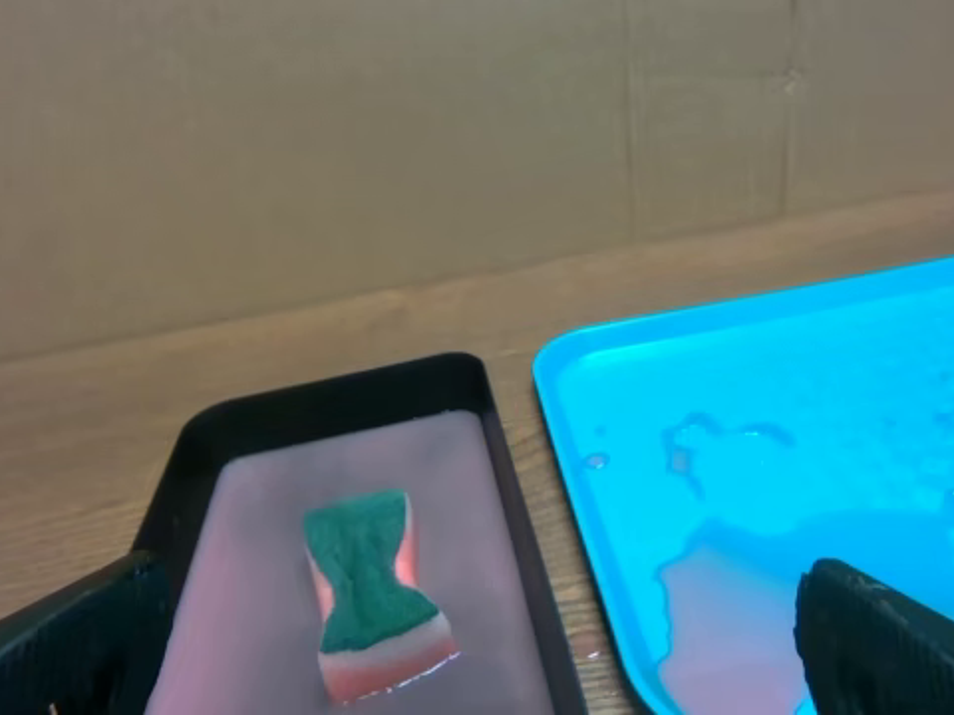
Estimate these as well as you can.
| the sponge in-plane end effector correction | Left 38 millimeters and down 139 millimeters |
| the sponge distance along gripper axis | 107 millimeters |
